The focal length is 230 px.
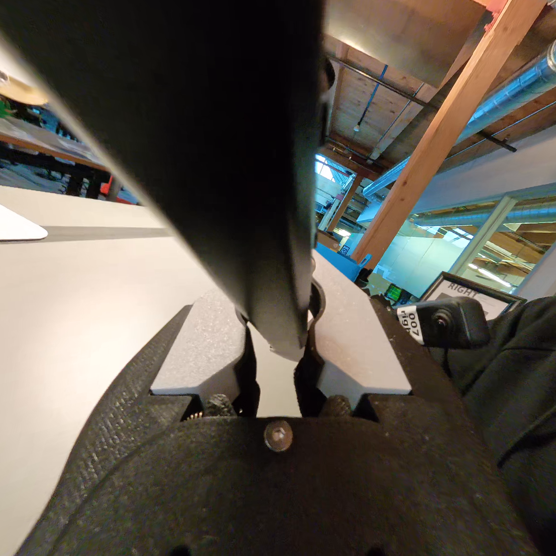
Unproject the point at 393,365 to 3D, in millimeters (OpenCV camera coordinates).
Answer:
(34, 26, 69)

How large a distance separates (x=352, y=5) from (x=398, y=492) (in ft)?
9.049

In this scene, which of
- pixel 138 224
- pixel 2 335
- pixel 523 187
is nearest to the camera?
pixel 2 335

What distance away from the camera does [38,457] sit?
0.125m

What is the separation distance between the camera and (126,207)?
2.026 feet

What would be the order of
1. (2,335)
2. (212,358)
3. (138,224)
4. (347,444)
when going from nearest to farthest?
(347,444)
(212,358)
(2,335)
(138,224)

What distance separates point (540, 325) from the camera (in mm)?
283

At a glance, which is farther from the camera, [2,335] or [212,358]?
[2,335]

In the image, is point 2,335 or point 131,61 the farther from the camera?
point 2,335

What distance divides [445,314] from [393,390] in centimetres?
18.5

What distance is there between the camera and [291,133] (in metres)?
0.034

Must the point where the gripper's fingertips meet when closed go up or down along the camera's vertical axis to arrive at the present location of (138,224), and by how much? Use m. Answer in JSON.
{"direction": "up", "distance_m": 0.108}

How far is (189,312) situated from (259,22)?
0.268 ft

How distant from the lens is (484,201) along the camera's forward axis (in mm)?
3004

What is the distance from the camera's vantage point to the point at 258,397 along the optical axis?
0.239 metres

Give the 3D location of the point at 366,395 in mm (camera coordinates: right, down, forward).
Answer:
(24, 31, 63)

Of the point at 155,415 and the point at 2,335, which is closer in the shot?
the point at 155,415

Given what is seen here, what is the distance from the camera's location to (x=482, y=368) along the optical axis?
1.035 ft

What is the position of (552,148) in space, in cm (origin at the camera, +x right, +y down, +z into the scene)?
(274.9, -129.3, 233.2)

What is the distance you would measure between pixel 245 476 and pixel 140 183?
2.17 inches

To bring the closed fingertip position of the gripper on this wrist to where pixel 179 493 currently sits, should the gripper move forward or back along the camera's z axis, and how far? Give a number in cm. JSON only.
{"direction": "back", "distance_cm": 11.0}

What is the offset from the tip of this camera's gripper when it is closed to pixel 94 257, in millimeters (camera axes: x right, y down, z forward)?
(-258, -13, 175)

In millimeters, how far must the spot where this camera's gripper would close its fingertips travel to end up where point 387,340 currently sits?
92

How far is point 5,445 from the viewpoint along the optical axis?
12.3cm

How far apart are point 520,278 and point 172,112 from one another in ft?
18.671

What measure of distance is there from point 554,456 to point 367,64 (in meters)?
4.557

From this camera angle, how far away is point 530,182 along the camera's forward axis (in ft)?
7.790
